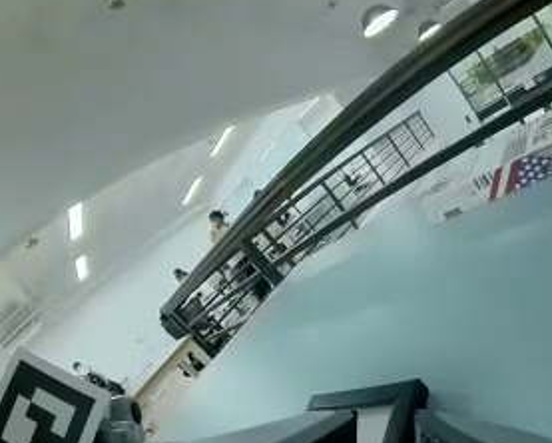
**Question:** is the camera less than 1 m away from the spot at (419,52)
Reply YES or NO.
**Answer:** YES.

**Question:** I need to know if the spot at (186,316) is closer than 5 m to the camera. Reply YES or NO.
**Answer:** YES.

**Question:** the depth at the spot at (423,6)?
**Answer:** 4.77 m.

**Question:** I want the depth gap: how far behind the spot at (345,264) is the spot at (134,144)?
**Answer:** 2.42 m.

